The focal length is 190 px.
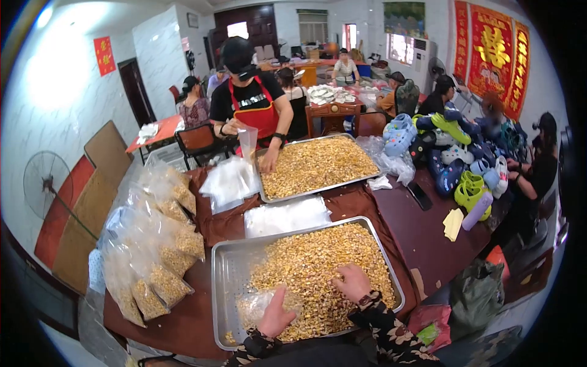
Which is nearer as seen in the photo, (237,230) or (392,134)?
(237,230)

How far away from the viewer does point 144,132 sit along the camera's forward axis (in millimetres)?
2287

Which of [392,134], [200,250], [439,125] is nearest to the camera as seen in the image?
[200,250]

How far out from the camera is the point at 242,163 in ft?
3.235

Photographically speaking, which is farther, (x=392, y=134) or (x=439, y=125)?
(x=392, y=134)

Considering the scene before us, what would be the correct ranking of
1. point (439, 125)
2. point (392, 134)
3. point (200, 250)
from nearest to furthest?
point (200, 250), point (439, 125), point (392, 134)

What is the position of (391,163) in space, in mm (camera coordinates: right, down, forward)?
(557, -62, 883)

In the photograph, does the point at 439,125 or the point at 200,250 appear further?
the point at 439,125

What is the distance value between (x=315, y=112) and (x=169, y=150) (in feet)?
6.713

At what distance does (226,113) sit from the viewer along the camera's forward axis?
3.037 feet

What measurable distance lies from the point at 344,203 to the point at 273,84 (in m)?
0.704

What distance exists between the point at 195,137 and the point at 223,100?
1142 millimetres

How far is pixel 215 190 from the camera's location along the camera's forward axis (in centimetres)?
86.4

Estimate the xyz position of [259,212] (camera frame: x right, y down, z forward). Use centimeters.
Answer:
(-10.8, 15.1, 74.8)

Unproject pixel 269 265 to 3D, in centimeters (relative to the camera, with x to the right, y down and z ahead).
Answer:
(-5.5, 30.5, 58.5)

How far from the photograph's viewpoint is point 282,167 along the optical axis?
90.1cm

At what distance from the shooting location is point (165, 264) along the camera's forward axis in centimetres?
53.2

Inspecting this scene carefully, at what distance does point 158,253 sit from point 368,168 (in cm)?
99.2

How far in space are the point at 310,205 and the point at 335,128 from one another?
924mm

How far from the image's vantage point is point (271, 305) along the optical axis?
1.177ft

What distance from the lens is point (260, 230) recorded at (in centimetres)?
68.1

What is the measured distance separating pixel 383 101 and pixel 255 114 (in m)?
1.991

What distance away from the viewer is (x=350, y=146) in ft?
2.940
